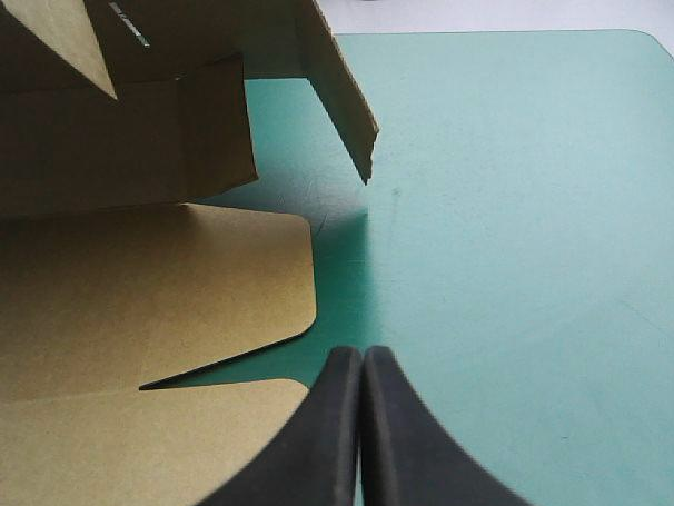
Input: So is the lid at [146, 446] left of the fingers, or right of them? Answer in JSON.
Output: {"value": "left"}
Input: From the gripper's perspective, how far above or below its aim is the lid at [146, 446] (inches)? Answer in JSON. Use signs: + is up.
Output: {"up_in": -4.8}
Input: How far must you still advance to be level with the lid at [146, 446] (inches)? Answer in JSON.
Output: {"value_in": 4.8}
